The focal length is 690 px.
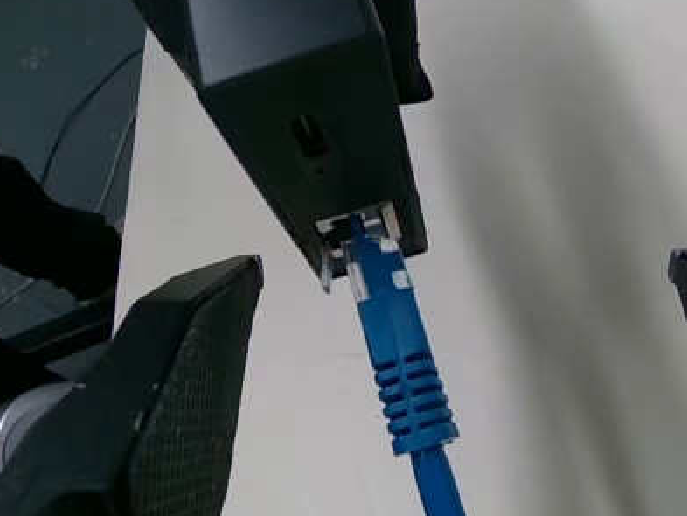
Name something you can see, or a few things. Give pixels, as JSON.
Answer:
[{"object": "blue Ethernet cable", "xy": [402, 369]}]

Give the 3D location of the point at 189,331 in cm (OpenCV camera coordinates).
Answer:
(-1.6, 0.8, 7.4)

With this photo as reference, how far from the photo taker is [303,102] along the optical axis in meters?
0.08

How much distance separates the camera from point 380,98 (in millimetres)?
79

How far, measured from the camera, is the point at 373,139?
84 millimetres

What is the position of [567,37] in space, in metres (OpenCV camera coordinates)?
(0.075, -0.074, 0.223)

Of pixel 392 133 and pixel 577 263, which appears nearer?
pixel 392 133

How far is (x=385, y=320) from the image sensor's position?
0.10 metres

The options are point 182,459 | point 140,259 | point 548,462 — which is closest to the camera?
point 182,459

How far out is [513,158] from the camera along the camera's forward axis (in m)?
0.21

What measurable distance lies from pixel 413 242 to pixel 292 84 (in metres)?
0.04

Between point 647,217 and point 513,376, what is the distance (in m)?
0.06

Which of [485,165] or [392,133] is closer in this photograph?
[392,133]

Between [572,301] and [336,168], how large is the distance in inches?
4.72

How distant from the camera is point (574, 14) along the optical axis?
225 millimetres

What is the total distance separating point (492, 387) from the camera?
18.7 cm

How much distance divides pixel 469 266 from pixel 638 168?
0.06m

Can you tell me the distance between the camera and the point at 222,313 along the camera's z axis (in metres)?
0.09
